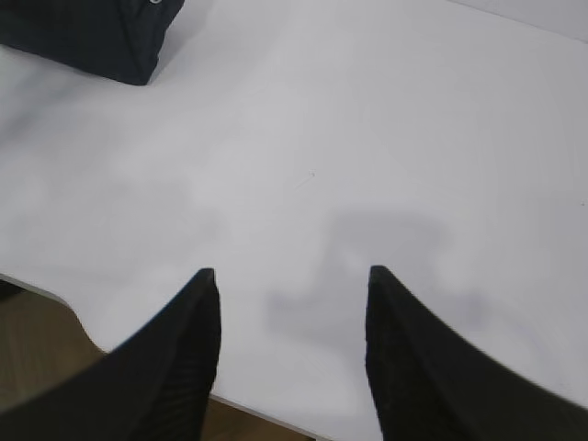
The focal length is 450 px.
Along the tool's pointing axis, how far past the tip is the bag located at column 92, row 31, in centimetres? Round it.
35 cm
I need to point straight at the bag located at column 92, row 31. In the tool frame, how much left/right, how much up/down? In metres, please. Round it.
left: 0.18 m / up: 0.04 m
